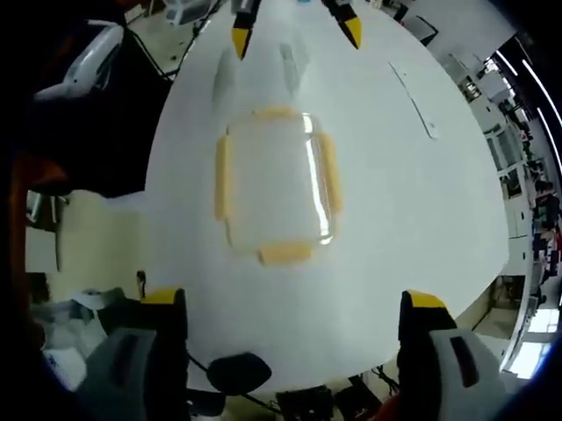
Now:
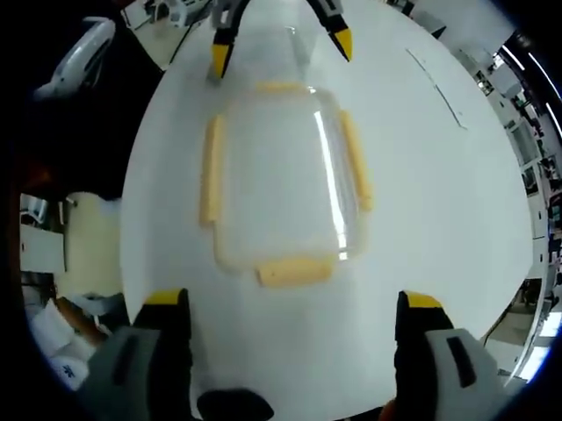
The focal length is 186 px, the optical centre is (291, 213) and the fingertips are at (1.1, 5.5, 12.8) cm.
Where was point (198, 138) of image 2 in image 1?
[210, 149]
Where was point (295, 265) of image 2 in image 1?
[286, 249]
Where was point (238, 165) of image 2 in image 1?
[244, 175]
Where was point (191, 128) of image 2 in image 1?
[202, 140]
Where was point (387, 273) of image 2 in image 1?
[358, 259]
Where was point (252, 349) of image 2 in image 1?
[256, 314]
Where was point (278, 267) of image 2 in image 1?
[274, 251]
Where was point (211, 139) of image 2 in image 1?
[222, 152]
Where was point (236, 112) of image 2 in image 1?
[240, 133]
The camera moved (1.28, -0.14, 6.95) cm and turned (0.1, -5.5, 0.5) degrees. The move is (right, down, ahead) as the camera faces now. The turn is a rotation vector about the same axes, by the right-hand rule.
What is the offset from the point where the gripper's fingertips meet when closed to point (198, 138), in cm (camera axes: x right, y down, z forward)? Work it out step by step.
Match in image 1: (210, 149)
Lens distortion: too large to triangulate
Depth ≈ 18.0 cm
Right of the camera ≈ -10.5 cm
Down from the camera ≈ -8.6 cm
Offset = (right, down, depth) − fingertips = (-10.5, -8.6, 18.0) − (1.1, 5.5, 12.8) = (-11.6, -14.1, 5.2) cm
Would the fingertips close on that exact spot? no
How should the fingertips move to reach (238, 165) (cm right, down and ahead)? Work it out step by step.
Match in image 1: (244, 175)
Lens distortion: small
With the camera's turn undone = (244, 175) rotated by (-0.1, 5.5, -0.5) degrees = (262, 176)
Parallax in x = 262 − 238 = 24 px
Pixels from centre = 262 − 291 = -29 px
Depth = (focal length × move right − pixels from centre × move ahead) ÷ parallax = (186 × 1.28 − (-29) × 6.95) ÷ 24 = (238.08 − (-201.55)) ÷ 24 = 439.63 ÷ 24 = 18.3 cm
Right of the camera ≈ -5.5 cm
Down from the camera ≈ -5.0 cm
Offset = (right, down, depth) − fingertips = (-5.5, -5.0, 18.3) − (1.1, 5.5, 12.8) = (-6.6, -10.5, 5.5) cm
Would the fingertips close on that exact spot? no
